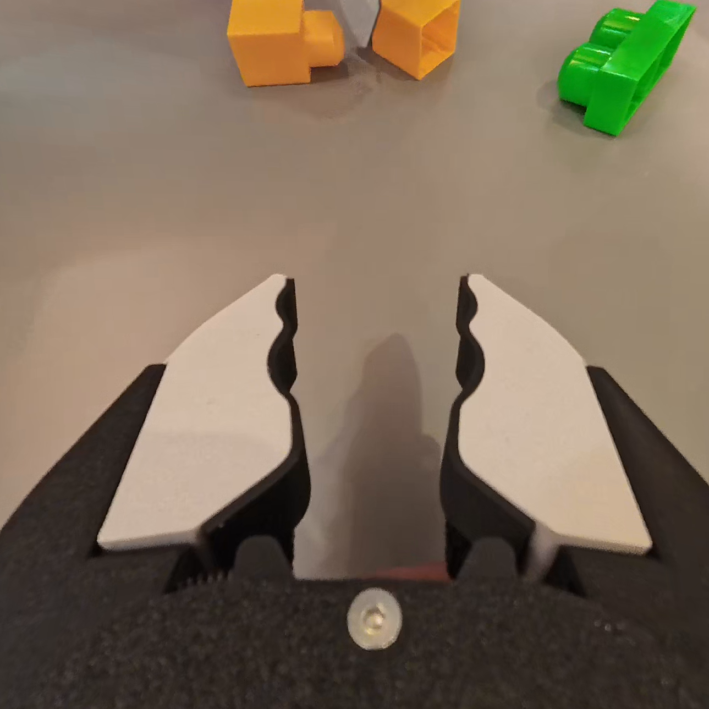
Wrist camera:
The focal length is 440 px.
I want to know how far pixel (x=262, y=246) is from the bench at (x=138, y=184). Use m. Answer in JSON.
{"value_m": 0.08}
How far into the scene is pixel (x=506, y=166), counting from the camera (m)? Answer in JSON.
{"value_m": 0.21}
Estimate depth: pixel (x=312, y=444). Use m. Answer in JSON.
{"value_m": 0.18}
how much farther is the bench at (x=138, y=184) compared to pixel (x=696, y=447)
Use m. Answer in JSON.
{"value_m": 0.07}
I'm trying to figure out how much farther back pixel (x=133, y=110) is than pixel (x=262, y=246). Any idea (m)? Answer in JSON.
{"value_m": 0.04}
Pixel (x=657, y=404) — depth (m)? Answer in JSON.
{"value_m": 0.17}
